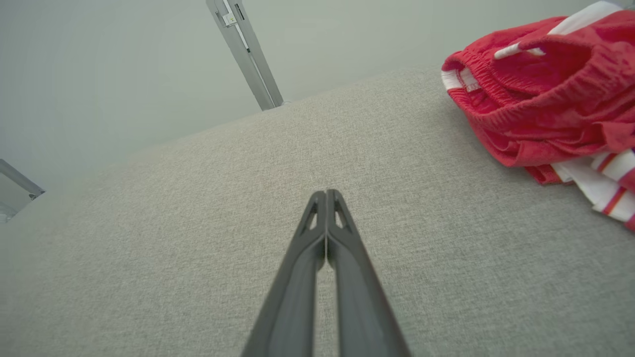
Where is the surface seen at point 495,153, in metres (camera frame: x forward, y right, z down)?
(0.180, 0.131, -0.018)

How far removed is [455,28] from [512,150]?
1.972 feet

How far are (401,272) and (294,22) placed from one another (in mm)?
629

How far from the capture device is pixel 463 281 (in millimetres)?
138

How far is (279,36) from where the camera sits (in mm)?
611

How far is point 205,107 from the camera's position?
0.719m

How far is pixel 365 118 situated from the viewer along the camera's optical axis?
0.916ft

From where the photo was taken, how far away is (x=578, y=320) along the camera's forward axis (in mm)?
111

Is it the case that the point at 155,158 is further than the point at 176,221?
Yes

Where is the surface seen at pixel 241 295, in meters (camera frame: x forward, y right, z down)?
(0.171, -0.054, 0.082)

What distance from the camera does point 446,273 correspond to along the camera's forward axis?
14.3 centimetres

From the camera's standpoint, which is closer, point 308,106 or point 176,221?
point 176,221

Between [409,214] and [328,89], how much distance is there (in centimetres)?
59.7

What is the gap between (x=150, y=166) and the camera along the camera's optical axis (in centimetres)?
37.7

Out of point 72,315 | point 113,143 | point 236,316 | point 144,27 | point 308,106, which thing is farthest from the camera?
point 113,143

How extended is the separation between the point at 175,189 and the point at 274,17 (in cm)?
49.7

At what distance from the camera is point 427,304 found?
0.136 m

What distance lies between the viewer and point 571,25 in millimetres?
177

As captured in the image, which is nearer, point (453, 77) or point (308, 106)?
point (453, 77)

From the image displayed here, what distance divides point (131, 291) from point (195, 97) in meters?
0.624

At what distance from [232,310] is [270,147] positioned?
0.182 m

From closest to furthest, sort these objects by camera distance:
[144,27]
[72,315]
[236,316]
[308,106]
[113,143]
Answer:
[236,316] < [72,315] < [308,106] < [144,27] < [113,143]

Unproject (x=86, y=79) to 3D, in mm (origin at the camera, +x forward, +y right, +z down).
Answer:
(644, -638, -273)
